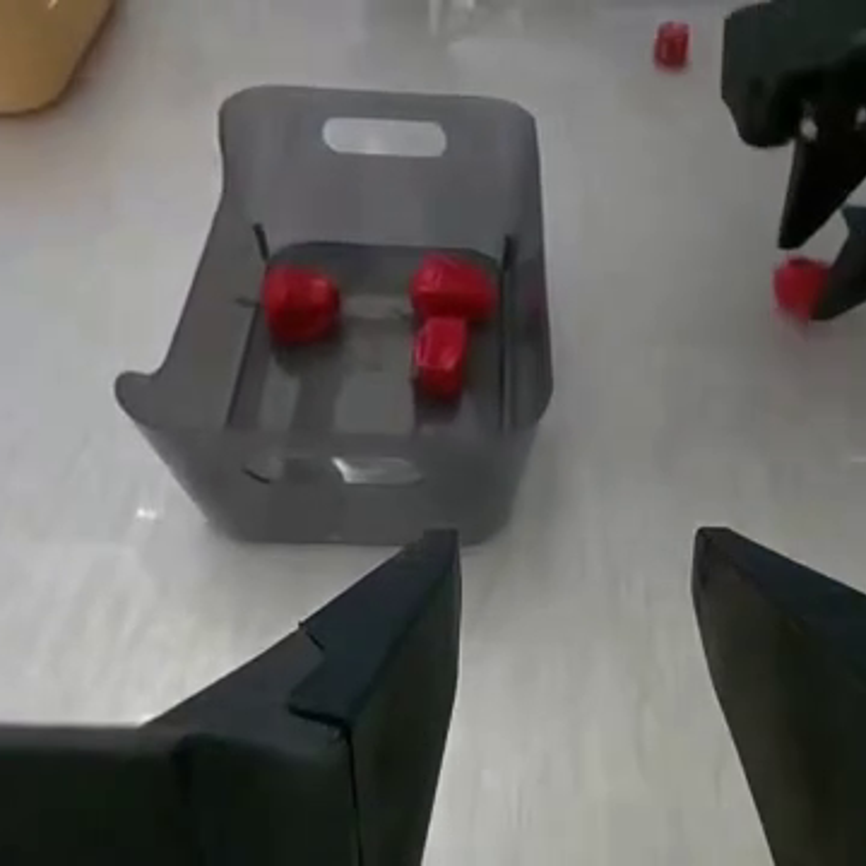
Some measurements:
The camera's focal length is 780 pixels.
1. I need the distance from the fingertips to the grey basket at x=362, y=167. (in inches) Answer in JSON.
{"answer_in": 12.4}
